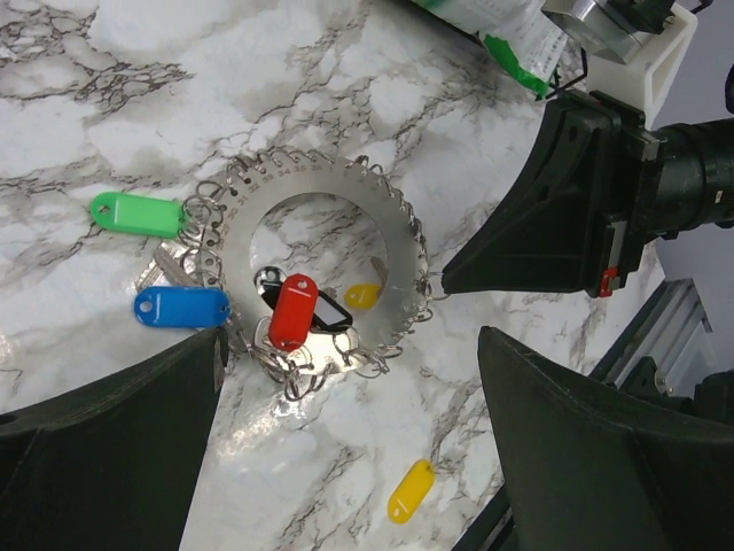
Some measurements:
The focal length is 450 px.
Q: If we keep only the pixel columns to the left of the blue key located at x=162, y=307's center, is the red key located at x=294, y=310's center kept?
A: no
Q: If the box drawn around the yellow key located at x=408, y=494 is expanded until it covers the red key located at x=294, y=310 too, which vertical edge of the box stays where it was, the left or right one?
A: right
Q: If the gripper moved right, as seen from its wrist camera, would that carry it toward the blue key located at x=162, y=307?
A: no
Q: If a robot that mixes up left and right were told to grab the one on the right in this view, which of the yellow key located at x=408, y=494 or the green key located at x=123, y=212 would it grab?
A: the green key
Q: With a gradient filter shading the lower part of the frame, which of the green key located at x=123, y=212 or the red key located at x=294, y=310 receives heavier shading?
A: the red key
